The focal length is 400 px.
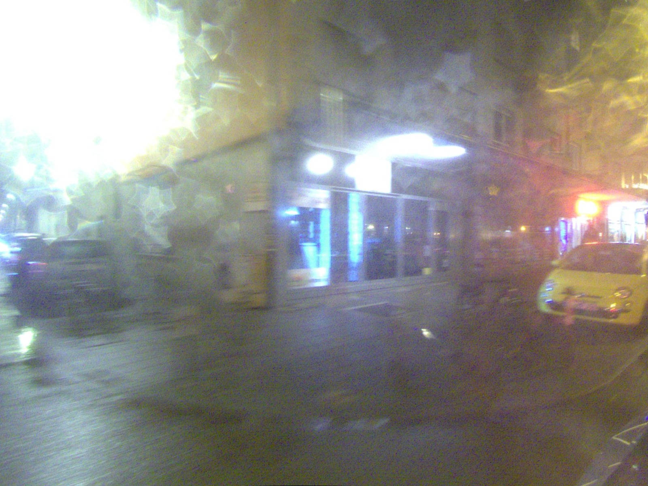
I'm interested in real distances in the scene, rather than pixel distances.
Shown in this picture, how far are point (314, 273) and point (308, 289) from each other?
1.20 feet

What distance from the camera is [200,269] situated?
10622 millimetres

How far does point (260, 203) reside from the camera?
8492mm

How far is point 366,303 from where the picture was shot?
8693mm

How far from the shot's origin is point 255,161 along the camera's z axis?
337 inches

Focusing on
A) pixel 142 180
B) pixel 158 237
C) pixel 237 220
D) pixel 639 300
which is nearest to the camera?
pixel 639 300

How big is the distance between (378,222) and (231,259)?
7942mm

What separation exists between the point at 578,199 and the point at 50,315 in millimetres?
22997

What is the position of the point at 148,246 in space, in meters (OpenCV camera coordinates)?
(-6.03, 0.13, 13.45)

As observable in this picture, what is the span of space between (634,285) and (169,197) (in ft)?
36.8

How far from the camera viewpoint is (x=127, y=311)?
304 inches

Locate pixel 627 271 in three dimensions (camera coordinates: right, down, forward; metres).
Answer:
(5.17, 0.48, 7.17)

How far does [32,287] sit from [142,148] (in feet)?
22.9

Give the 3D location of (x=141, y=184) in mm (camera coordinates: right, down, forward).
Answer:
(-6419, -1979, 13808)

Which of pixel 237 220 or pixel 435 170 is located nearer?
pixel 237 220

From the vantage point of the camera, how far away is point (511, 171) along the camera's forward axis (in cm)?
1381

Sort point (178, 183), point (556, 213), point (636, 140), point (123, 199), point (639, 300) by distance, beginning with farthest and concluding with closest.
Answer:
point (636, 140)
point (556, 213)
point (123, 199)
point (178, 183)
point (639, 300)

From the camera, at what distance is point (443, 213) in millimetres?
13042

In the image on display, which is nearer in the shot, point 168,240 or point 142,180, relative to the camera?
point 168,240

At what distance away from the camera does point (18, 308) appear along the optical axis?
8.26 metres

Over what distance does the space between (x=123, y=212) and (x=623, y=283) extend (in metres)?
15.7

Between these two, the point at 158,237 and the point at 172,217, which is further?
the point at 158,237

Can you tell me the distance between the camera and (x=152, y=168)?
12.9 meters
